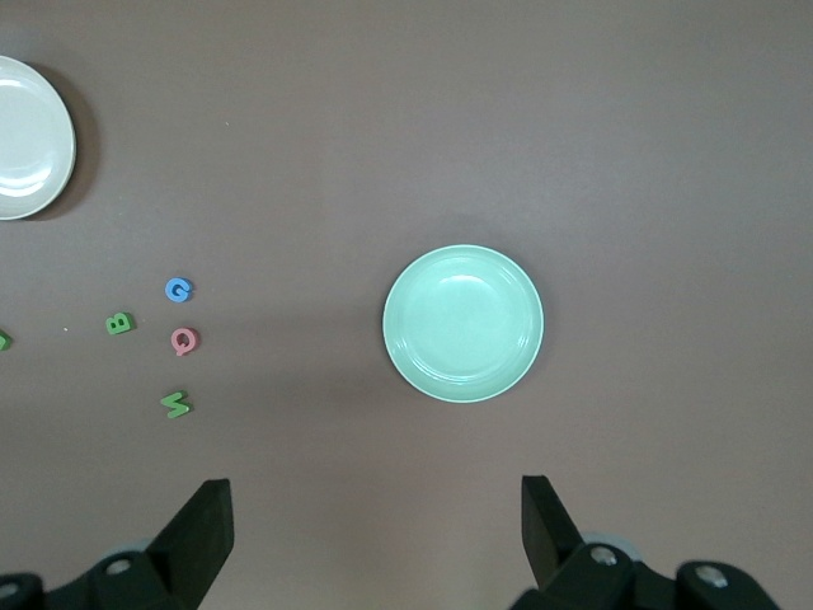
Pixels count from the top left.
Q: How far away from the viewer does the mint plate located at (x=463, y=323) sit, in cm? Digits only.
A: 62.7
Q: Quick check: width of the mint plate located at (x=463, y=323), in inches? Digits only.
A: 7.8
